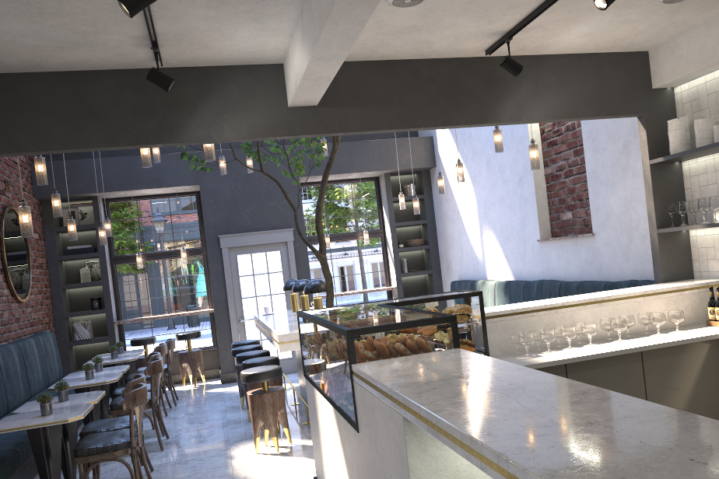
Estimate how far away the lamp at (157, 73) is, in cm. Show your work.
Edge pixels: (149, 70), (173, 84)
Physical size ≈ 16.4 cm
Size in pixels = √((173 − 149)² + (84 − 70)²) = 28 px
Focal length ≈ 690 px
Distance from the camera = focal length × physical size / size in pixels = 690 × 16.4 / 28 = 404.1 cm
